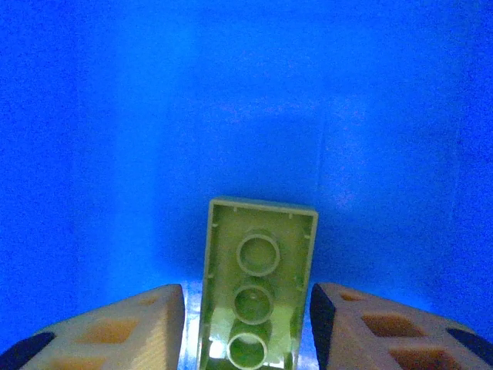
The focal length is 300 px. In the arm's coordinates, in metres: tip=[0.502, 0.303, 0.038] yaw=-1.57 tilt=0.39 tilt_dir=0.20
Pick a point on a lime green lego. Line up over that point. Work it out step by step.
Lime green lego: pixel (259, 250)
Where the gripper would land: (247, 300)
Offset right in the image ≈ 0.004 m
Offset up in the image ≈ 0.015 m
Image right, in the arm's axes = (cos(yaw), sin(yaw)) = (cos(-1.57), sin(-1.57)) = (0.001, -1.000)
Image up, in the arm's axes = (-sin(yaw), cos(yaw)) = (1.000, 0.001)
Move = offset right × image right + offset up × image up = 0.004 × (0.001, -1.000) + 0.015 × (1.000, 0.001) = (0.015, -0.004) m
Goal = tip + move = (0.502, 0.303) + (0.015, -0.004) = (0.517, 0.299) m
Distance to move = √(0.015² + (-0.004)²) = 0.016 m
Lined up before moving (within 0.02 m)? 0.016 < 0.02, so yes
